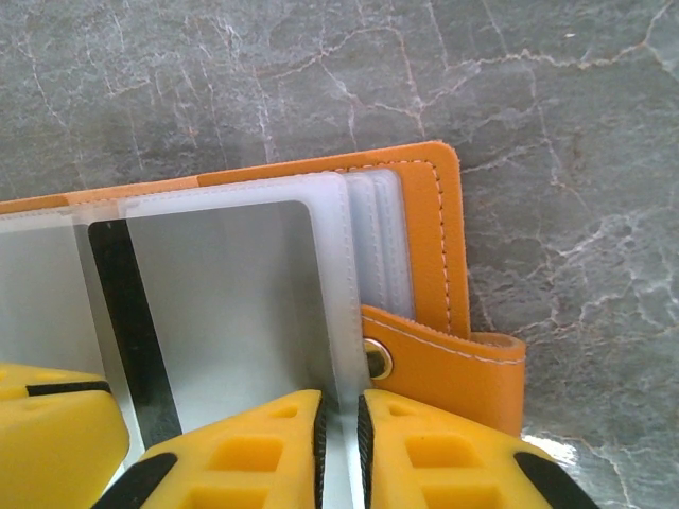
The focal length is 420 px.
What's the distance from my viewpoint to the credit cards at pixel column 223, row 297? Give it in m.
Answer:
Around 0.092 m.
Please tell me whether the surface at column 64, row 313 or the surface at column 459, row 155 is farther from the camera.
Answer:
The surface at column 64, row 313.
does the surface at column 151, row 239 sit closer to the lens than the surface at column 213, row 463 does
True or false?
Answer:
False.
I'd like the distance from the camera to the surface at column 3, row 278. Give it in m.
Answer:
Around 0.121 m.
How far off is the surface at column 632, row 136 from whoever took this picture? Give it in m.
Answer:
Around 0.075 m.
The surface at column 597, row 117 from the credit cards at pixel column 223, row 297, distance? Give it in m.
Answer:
Around 0.083 m.
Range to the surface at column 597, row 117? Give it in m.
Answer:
Around 0.076 m.
